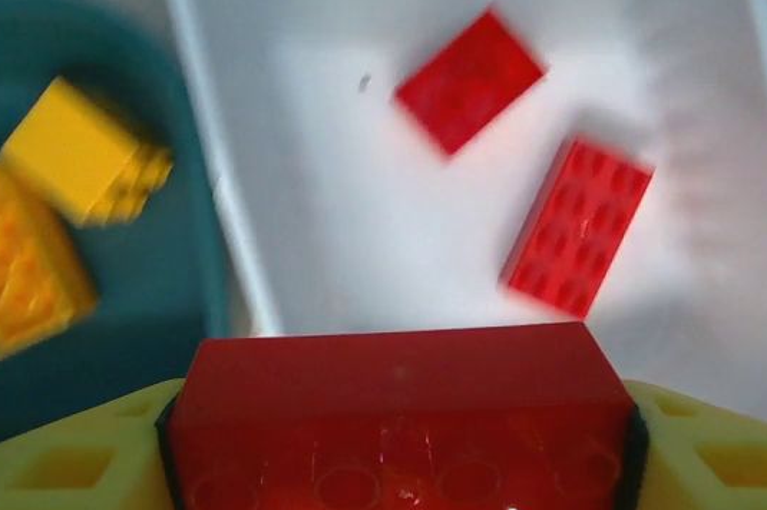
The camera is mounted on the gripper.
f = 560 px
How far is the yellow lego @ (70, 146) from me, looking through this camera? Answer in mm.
Roughly 195 millimetres
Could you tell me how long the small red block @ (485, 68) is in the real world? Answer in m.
Roughly 0.044 metres
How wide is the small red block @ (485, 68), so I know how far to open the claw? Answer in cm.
Roughly 3.0 centimetres
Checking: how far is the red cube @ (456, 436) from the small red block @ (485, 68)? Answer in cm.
Roughly 15.2 centimetres
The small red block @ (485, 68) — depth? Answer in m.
Roughly 0.199 metres
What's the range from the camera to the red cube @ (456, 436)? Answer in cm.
Roughly 7.1 centimetres
